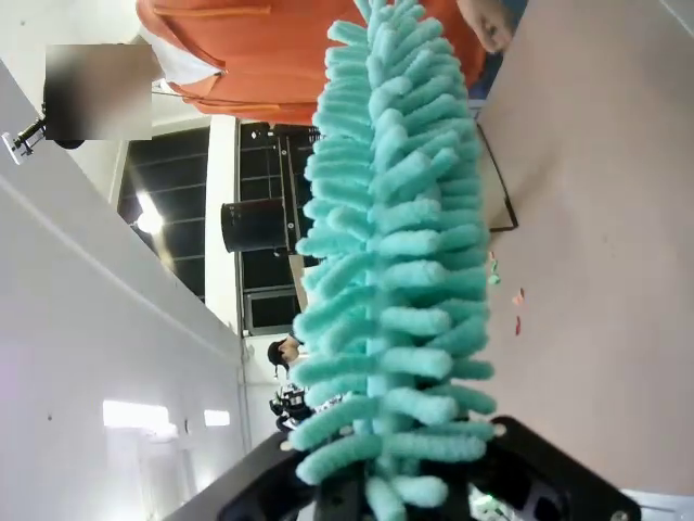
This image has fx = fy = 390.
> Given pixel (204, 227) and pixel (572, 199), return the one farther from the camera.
Pixel (204, 227)
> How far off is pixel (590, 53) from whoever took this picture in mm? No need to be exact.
Approx. 318 millimeters
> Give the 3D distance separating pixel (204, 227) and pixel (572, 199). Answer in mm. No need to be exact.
Approx. 5816 millimeters
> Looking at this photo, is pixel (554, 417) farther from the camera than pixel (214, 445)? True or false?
False
